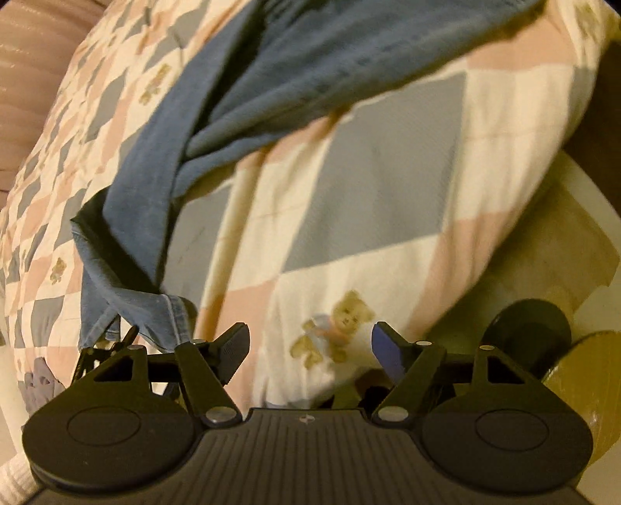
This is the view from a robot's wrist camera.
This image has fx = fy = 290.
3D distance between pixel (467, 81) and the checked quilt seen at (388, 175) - 4.6 inches.
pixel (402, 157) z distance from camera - 8.5 inches.
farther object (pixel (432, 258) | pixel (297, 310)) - Pixel (297, 310).
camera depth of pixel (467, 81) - 7.3 inches.
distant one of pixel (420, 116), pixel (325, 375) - Pixel (325, 375).
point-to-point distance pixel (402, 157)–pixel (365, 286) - 4.3 inches.
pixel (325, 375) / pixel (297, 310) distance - 2.4 inches.
